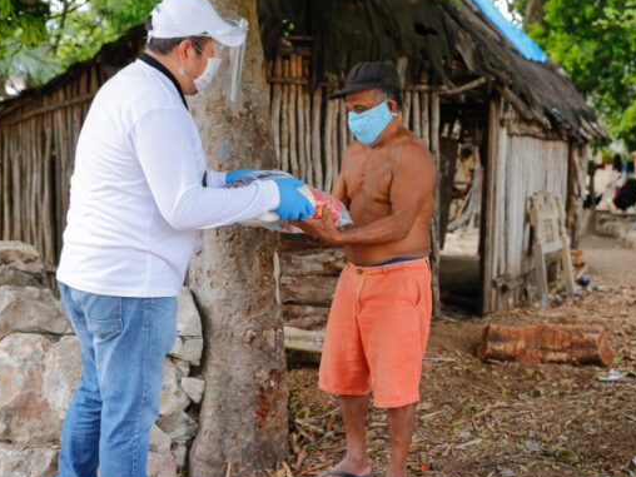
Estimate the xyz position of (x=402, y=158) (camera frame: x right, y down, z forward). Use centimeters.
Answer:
(40, -38, 357)

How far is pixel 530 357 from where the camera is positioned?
628 centimetres

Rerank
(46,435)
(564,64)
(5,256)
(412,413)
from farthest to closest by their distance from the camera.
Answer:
1. (564,64)
2. (5,256)
3. (46,435)
4. (412,413)

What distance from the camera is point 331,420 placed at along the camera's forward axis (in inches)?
184

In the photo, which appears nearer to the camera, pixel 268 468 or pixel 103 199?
pixel 103 199

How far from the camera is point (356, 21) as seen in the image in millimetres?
6968

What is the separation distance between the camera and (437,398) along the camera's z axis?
5.21 metres

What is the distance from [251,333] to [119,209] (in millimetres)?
1308

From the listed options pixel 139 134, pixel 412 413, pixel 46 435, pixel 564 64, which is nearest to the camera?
pixel 139 134

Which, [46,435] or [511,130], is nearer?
[46,435]

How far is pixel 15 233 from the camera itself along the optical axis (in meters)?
9.35

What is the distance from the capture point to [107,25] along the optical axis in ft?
52.4

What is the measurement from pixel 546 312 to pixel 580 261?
3804 mm

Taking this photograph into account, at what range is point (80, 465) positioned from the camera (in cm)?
331

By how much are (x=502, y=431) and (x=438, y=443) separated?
496 mm

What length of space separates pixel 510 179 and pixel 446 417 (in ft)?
16.7

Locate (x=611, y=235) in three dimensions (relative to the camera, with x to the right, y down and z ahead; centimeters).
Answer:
(719, -6, 1835)

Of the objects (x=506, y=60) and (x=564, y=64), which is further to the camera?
(x=564, y=64)

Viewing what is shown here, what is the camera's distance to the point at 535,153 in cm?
1031

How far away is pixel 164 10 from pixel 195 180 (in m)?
0.71

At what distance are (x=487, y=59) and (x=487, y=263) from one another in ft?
8.42

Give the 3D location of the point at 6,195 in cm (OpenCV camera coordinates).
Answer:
(-387, -53, 937)

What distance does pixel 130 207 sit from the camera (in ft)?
9.53
